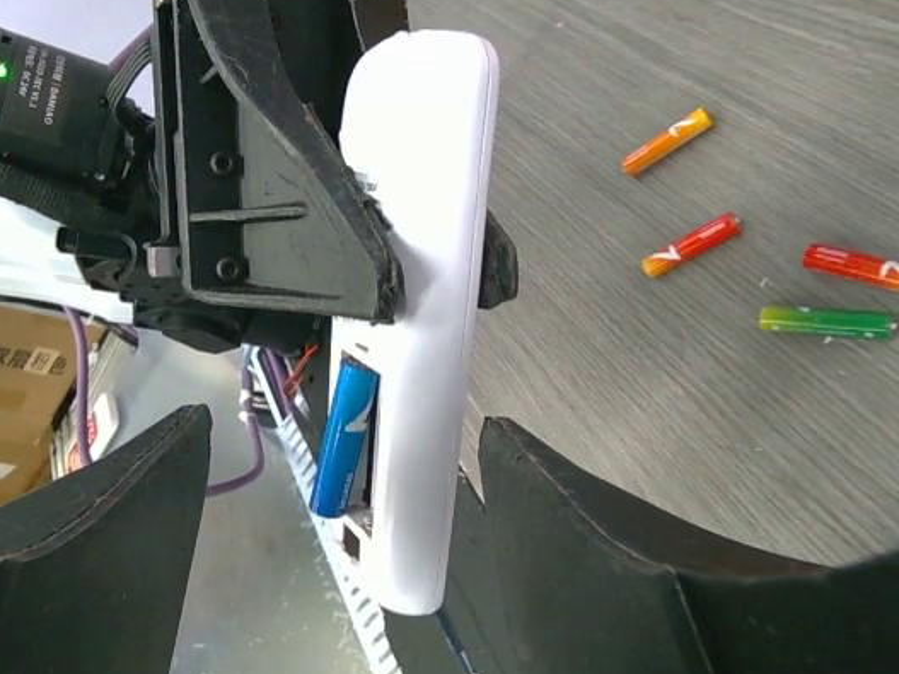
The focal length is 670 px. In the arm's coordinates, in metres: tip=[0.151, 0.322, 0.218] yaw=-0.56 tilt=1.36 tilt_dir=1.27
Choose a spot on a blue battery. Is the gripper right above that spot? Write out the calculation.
Blue battery: at (359, 384)
Where the gripper would land: (387, 432)
Offset right in the image ≈ -0.007 m
Offset up in the image ≈ 0.013 m
Image right, in the arm's axes = (cos(yaw), sin(yaw)) = (cos(-0.56), sin(-0.56)) = (0.847, -0.531)
Image up, in the arm's axes = (-sin(yaw), cos(yaw)) = (0.531, 0.847)
Move = offset right * image right + offset up * image up = -0.007 * (0.847, -0.531) + 0.013 * (0.531, 0.847) = (0.001, 0.015) m
New position = tip + move = (0.151, 0.322) + (0.001, 0.015) = (0.152, 0.337) m
Distance to move = sqrt(0.001^2 + 0.015^2) = 0.015 m
Lined up (within 0.02 m)? 0.015 < 0.02, so yes
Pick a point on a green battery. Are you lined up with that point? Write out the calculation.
Green battery: at (775, 318)
Where the gripper would land: (387, 432)
Offset right in the image ≈ 0.036 m
Offset up in the image ≈ 0.066 m
Image right, in the arm's axes = (cos(yaw), sin(yaw)) = (cos(-0.56), sin(-0.56)) = (0.847, -0.531)
Image up, in the arm's axes = (-sin(yaw), cos(yaw)) = (0.531, 0.847)
Move = offset right * image right + offset up * image up = 0.036 * (0.847, -0.531) + 0.066 * (0.531, 0.847) = (0.066, 0.037) m
New position = tip + move = (0.151, 0.322) + (0.066, 0.037) = (0.217, 0.359) m
Distance to move = sqrt(0.066^2 + 0.037^2) = 0.076 m
Lined up (within 0.02 m)? 0.076 >= 0.02, so no
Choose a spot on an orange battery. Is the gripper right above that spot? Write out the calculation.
Orange battery: at (696, 122)
Where the gripper would land: (387, 432)
Offset right in the image ≈ 0.024 m
Offset up in the image ≈ 0.166 m
Image right, in the arm's axes = (cos(yaw), sin(yaw)) = (cos(-0.56), sin(-0.56)) = (0.847, -0.531)
Image up, in the arm's axes = (-sin(yaw), cos(yaw)) = (0.531, 0.847)
Move = offset right * image right + offset up * image up = 0.024 * (0.847, -0.531) + 0.166 * (0.531, 0.847) = (0.108, 0.128) m
New position = tip + move = (0.151, 0.322) + (0.108, 0.128) = (0.259, 0.450) m
Distance to move = sqrt(0.108^2 + 0.128^2) = 0.167 m
Lined up (within 0.02 m)? 0.167 >= 0.02, so no
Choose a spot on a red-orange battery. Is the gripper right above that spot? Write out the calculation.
Red-orange battery: at (722, 227)
Where the gripper would land: (387, 432)
Offset right in the image ≈ 0.024 m
Offset up in the image ≈ 0.112 m
Image right, in the arm's axes = (cos(yaw), sin(yaw)) = (cos(-0.56), sin(-0.56)) = (0.847, -0.531)
Image up, in the arm's axes = (-sin(yaw), cos(yaw)) = (0.531, 0.847)
Move = offset right * image right + offset up * image up = 0.024 * (0.847, -0.531) + 0.112 * (0.531, 0.847) = (0.080, 0.082) m
New position = tip + move = (0.151, 0.322) + (0.080, 0.082) = (0.231, 0.404) m
Distance to move = sqrt(0.080^2 + 0.082^2) = 0.115 m
Lined up (within 0.02 m)? 0.115 >= 0.02, so no
